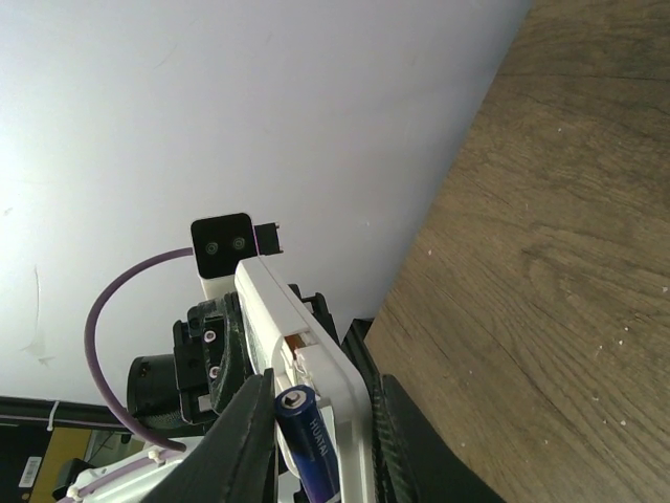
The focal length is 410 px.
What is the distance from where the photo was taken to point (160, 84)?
0.530 m

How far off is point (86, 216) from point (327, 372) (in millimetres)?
603

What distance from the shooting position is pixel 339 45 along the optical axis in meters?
0.559

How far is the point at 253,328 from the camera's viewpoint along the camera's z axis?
158mm

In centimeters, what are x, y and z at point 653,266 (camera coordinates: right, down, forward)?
(25.5, 1.2, 32.1)

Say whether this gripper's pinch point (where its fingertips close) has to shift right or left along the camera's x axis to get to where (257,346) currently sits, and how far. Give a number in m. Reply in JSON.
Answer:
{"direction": "left", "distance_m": 0.030}

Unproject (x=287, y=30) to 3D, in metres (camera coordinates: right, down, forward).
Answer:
(-0.060, -0.291, 0.536)

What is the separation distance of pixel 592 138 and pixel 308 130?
0.361 metres

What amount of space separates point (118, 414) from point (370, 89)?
0.511 m

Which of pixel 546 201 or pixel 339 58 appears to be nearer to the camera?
pixel 546 201

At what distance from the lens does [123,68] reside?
512 millimetres

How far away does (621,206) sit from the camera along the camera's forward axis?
35.7 centimetres

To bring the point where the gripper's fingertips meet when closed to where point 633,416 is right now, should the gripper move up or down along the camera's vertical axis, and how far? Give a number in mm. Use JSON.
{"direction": "down", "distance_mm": 91}

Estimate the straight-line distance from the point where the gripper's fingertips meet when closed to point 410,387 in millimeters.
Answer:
505

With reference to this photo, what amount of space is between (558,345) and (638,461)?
0.105 metres

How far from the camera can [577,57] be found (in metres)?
0.441

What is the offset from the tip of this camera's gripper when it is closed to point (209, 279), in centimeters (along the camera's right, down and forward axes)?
(-8.4, -1.6, 17.8)

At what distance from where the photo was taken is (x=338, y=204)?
0.666 m

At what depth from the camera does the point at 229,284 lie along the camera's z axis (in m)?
0.278

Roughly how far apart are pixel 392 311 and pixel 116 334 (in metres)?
0.456

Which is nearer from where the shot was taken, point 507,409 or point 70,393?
point 507,409

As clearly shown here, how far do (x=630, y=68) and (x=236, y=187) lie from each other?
1.614 ft

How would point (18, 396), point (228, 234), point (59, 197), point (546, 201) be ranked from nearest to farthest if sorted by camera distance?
point (228, 234) < point (546, 201) < point (59, 197) < point (18, 396)

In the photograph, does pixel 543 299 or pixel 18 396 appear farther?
pixel 18 396

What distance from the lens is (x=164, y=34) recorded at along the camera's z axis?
1.659 feet

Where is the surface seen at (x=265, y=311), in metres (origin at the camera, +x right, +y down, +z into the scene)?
(-0.023, 0.021, 0.140)

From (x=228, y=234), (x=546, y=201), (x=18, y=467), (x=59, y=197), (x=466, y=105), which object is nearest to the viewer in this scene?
(x=228, y=234)
